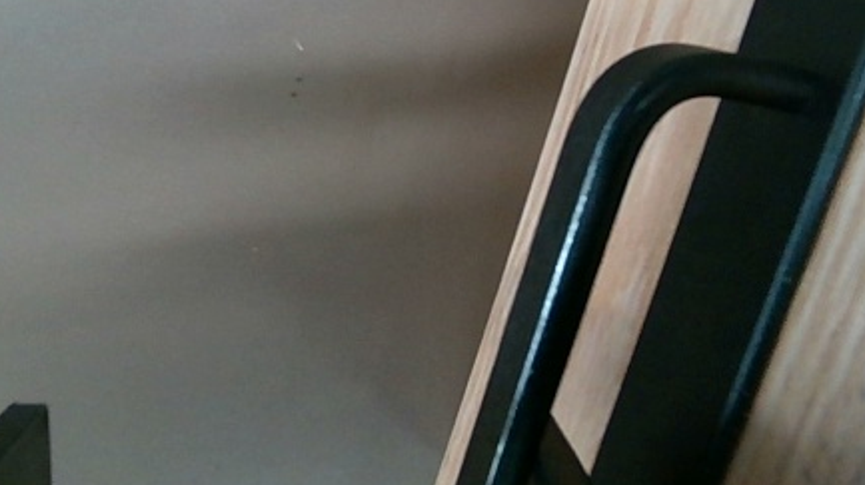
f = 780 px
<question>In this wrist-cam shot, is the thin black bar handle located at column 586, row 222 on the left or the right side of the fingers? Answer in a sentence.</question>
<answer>Pretty sure it's right.</answer>
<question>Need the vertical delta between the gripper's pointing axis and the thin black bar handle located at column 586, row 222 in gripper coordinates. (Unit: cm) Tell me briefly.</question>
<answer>Estimate: 4.5 cm up.</answer>
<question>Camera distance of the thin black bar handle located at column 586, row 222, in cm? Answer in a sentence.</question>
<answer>I'd estimate 11.9 cm.</answer>
